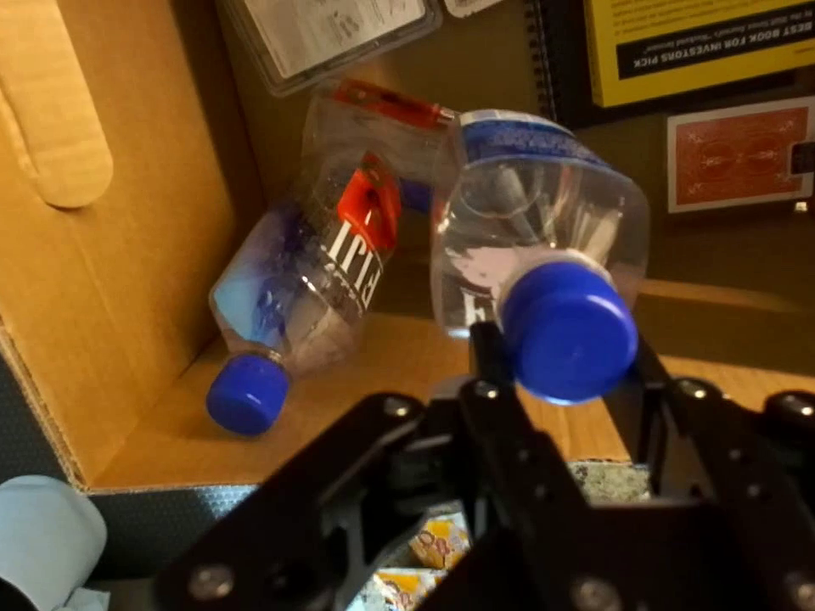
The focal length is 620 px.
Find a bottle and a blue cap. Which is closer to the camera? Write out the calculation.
Bottle: at (292, 294), depth ≈ 28.3 cm
Blue cap: at (247, 395), depth ≈ 25.4 cm
Compare the depths: 25.4 < 28.3
Answer: blue cap
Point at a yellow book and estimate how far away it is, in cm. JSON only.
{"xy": [669, 45], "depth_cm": 35.9}
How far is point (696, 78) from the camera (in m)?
0.37
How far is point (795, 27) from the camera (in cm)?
34.9
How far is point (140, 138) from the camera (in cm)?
31.8
